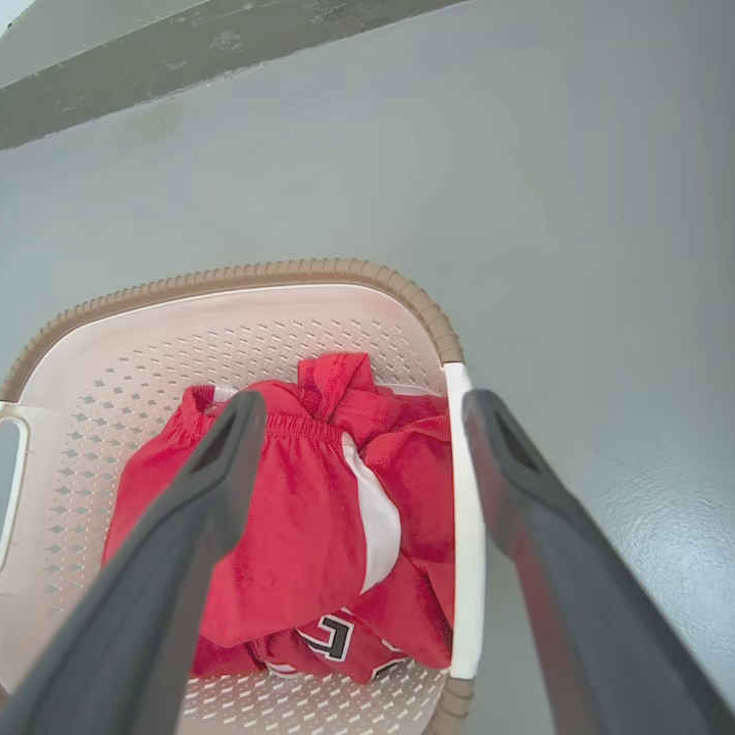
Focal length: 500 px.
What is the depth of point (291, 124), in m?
0.41
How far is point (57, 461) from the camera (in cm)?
28.8
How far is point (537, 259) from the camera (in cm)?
30.6
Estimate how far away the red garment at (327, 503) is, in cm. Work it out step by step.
Real span ≈ 16.0 cm
Edge pixels: (322, 673), (332, 355)
Span in the image = √((332 - 322)² + (673 - 355)²) = 318 px
Distance from the camera = focal length · real span / span in the image = 500 · 16.0 / 318 = 25.2 cm
